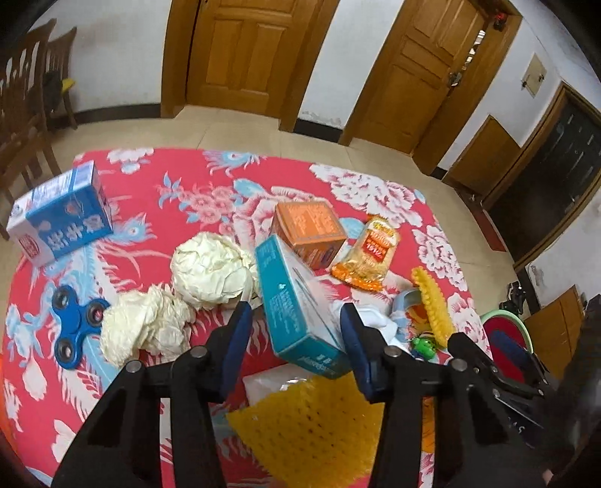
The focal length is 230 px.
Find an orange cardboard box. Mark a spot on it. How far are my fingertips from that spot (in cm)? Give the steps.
Where the fingertips would meet: pixel (297, 308), depth ~ 13.1 cm
Orange cardboard box: pixel (309, 231), depth ~ 17.4 cm
Forward = object depth - fingertip depth = 17.4 - 13.1 = 4.3 cm
Right of the fingertips ~ 0.9 cm
Down from the fingertips ~ -4.8 cm
Total distance = sqrt(forward**2 + right**2 + down**2) = sqrt(4.3**2 + 0.9**2 + (-4.8)**2) = 6.5 cm
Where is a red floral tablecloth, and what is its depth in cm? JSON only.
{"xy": [180, 180], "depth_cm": 22.9}
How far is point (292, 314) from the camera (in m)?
0.10
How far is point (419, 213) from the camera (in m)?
0.33
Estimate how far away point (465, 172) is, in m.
1.75
